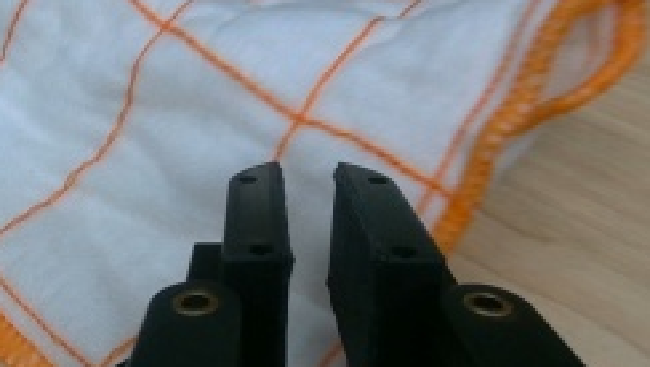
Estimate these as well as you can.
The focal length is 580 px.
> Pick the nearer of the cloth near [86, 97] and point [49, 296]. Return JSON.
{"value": "point [49, 296]"}
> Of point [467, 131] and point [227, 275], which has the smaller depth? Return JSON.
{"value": "point [227, 275]"}
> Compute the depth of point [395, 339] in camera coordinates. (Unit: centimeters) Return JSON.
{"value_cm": 7.7}
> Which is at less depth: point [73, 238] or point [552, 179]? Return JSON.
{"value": "point [73, 238]"}
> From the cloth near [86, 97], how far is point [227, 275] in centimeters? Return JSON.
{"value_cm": 10.6}
